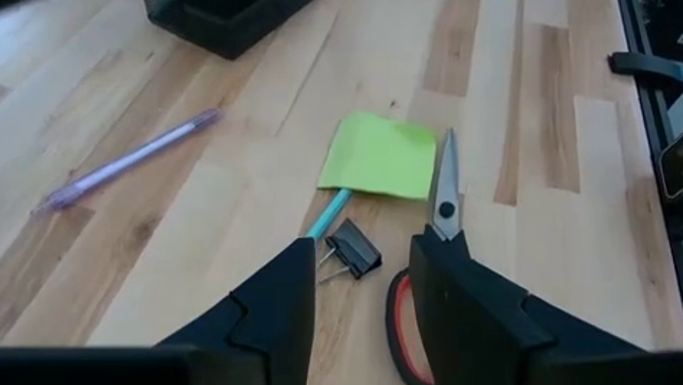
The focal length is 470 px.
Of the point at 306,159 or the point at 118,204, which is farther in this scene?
the point at 306,159

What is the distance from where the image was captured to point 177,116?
1.169 ft

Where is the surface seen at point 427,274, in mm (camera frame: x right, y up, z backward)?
(17, -16, -93)

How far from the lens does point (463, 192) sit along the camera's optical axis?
33.0 centimetres

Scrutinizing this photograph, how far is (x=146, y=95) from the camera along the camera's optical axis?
36.8 cm

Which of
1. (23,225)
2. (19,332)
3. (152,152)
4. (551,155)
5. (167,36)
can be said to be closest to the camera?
(19,332)

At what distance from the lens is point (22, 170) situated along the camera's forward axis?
0.315 metres

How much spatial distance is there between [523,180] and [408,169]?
86mm

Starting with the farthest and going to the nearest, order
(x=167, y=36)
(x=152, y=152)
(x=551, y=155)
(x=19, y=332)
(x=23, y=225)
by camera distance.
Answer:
1. (x=167, y=36)
2. (x=551, y=155)
3. (x=152, y=152)
4. (x=23, y=225)
5. (x=19, y=332)

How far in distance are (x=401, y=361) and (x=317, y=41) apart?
0.295 m

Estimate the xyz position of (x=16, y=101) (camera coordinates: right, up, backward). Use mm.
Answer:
(-257, 72, -354)

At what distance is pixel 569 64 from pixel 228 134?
31.4cm

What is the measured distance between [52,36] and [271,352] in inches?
18.09

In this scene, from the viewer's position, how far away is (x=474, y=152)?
35.4 cm

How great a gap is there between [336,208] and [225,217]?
73 millimetres

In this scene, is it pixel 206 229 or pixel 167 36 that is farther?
pixel 167 36

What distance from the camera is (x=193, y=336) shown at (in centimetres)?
6.2

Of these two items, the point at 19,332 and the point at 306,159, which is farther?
the point at 306,159

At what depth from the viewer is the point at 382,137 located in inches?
13.61

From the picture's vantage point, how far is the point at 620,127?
1.250 ft

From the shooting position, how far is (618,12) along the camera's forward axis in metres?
0.489

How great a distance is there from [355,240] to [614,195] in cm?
19.4

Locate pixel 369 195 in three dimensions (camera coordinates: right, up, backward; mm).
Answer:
(19, -2, -323)
